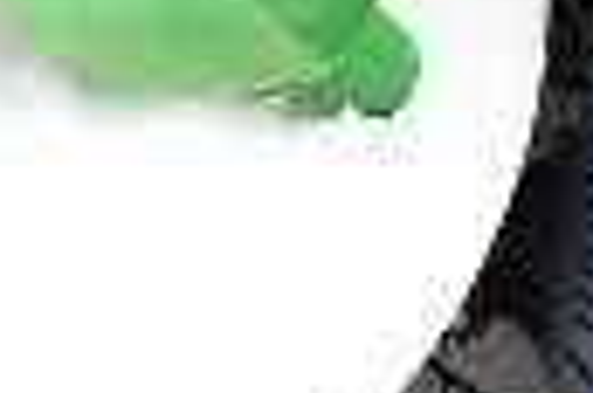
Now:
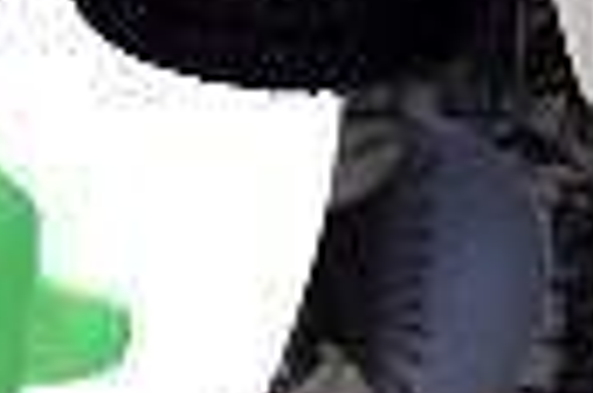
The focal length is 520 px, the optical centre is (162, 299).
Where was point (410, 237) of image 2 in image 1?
[587, 201]
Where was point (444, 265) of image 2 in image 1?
out of view
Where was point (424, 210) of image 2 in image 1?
out of view
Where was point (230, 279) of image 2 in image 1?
[465, 124]
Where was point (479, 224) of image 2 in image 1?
out of view
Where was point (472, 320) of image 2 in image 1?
out of view
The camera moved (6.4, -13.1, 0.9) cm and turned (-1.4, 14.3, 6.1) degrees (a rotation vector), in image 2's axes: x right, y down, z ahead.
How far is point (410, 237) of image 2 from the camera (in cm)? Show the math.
Same point in image 1: (587, 201)
Lens distortion: too large to triangulate
Estimated depth ≈ 77.0 cm
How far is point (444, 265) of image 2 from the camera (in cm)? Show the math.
Same point in image 1: out of view, so can't triangulate
Estimated depth ≈ 74.6 cm
